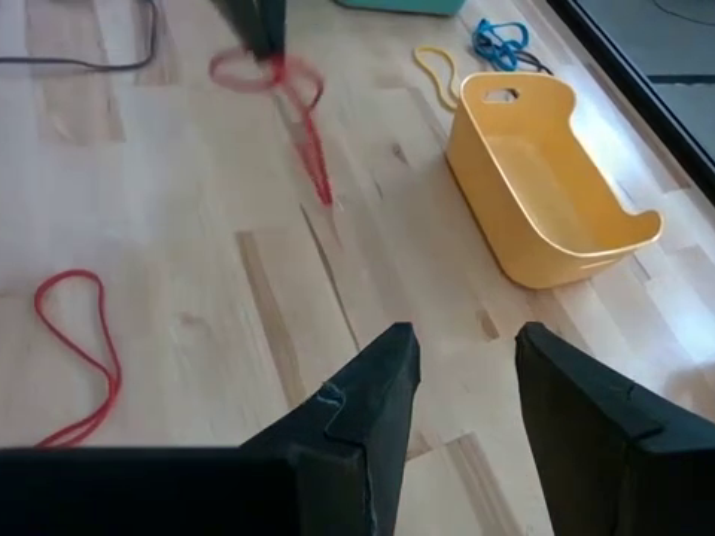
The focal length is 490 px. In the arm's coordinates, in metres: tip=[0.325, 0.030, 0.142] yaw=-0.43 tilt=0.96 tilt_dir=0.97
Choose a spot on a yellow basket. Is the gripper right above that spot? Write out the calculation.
Yellow basket: at (551, 194)
Where the gripper would land: (370, 470)
Gap right in the image ≈ 0.127 m
Gap up in the image ≈ 0.208 m
Image right, in the arm's axes = (cos(yaw), sin(yaw)) = (cos(-0.43), sin(-0.43)) = (0.909, -0.417)
Image up, in the arm's axes = (-sin(yaw), cos(yaw)) = (0.417, 0.909)
Move = gap right × image right + gap up × image up = 0.127 × (0.909, -0.417) + 0.208 × (0.417, 0.909) = (0.202, 0.136) m
New position = tip + move = (0.325, 0.030) + (0.202, 0.136) = (0.527, 0.166) m
Distance to move = √(0.202² + 0.136²) = 0.244 m
Lined up (within 0.02 m)? 0.244 ≥ 0.02, so no
